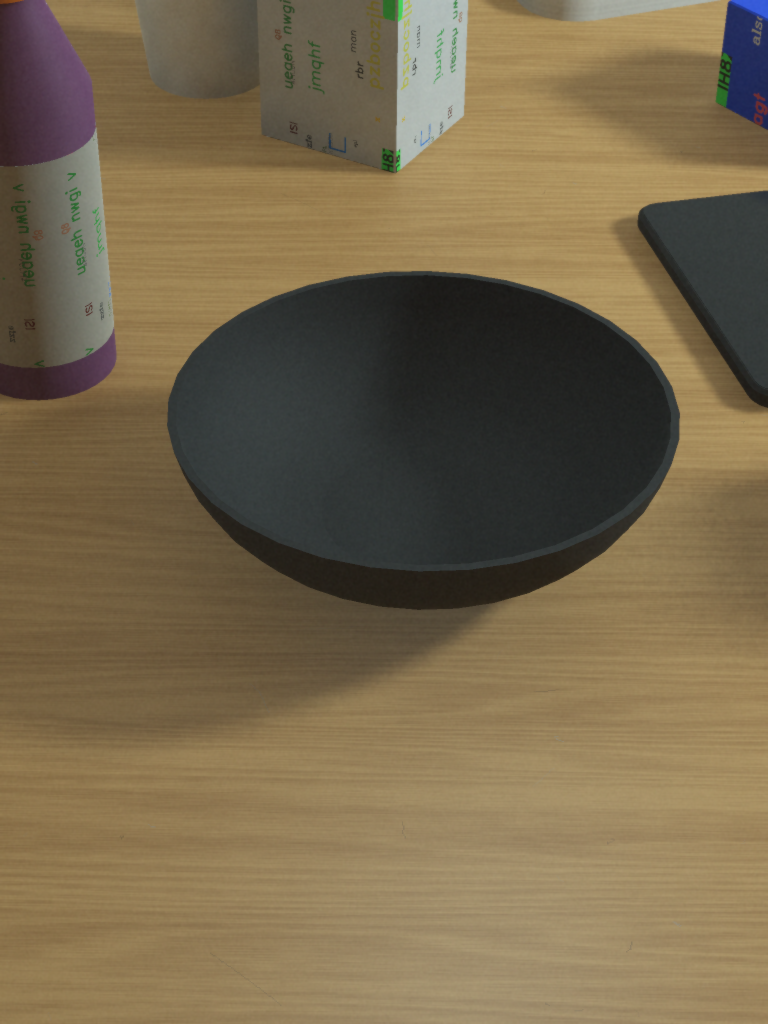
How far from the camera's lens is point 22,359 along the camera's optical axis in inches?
29.30

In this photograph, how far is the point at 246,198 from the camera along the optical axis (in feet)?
2.88

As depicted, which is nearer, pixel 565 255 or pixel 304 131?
pixel 565 255

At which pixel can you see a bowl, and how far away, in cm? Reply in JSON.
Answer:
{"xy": [423, 436], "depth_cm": 73.2}

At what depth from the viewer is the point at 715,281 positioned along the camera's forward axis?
2.661ft

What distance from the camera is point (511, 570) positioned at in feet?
2.00

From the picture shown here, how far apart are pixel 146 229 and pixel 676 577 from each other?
0.30 m

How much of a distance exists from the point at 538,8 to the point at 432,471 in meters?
0.40

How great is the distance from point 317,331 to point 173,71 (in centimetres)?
26.7

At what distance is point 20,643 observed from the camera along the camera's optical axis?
64.9 centimetres

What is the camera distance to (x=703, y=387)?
766 millimetres

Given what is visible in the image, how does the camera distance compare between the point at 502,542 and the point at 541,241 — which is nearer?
the point at 502,542

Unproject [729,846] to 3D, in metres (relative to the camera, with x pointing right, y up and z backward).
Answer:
(0.101, -0.098, -0.583)

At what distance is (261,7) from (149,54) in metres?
0.09

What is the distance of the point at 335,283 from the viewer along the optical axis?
730mm

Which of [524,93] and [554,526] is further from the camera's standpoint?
[524,93]

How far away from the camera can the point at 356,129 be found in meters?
0.89

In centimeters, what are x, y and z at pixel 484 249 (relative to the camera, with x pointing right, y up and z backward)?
(4.3, 11.2, -84.5)
